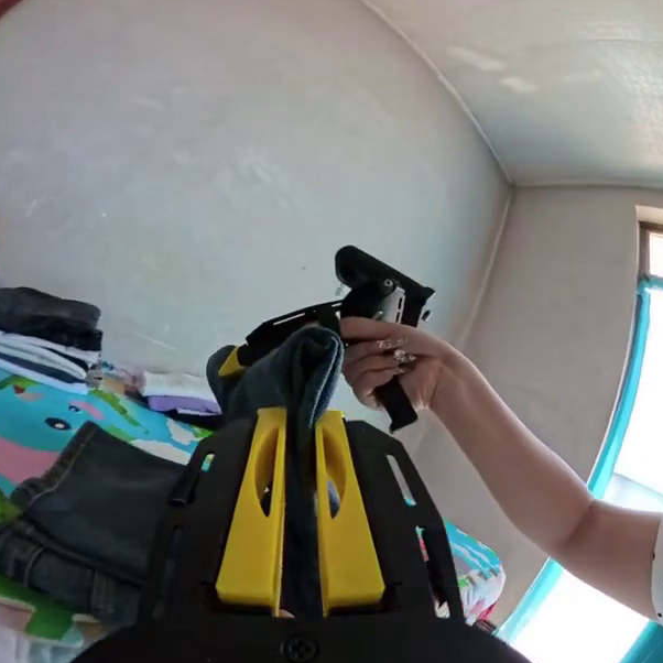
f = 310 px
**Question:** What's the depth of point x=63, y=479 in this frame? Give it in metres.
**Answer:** 0.2 m

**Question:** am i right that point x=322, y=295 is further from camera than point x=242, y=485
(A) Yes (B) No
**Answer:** A

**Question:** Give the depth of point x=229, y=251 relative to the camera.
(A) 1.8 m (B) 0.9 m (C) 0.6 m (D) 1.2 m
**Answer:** D

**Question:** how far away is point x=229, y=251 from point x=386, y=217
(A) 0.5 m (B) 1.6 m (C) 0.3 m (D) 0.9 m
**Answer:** D

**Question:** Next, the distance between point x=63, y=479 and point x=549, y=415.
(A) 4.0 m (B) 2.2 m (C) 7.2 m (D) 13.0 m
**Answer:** B

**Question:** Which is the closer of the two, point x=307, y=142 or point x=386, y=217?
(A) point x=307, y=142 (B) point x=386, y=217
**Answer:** A

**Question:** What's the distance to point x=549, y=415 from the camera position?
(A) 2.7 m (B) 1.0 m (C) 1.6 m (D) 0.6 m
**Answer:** C

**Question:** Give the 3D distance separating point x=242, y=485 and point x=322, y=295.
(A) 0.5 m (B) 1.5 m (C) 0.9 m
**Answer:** B

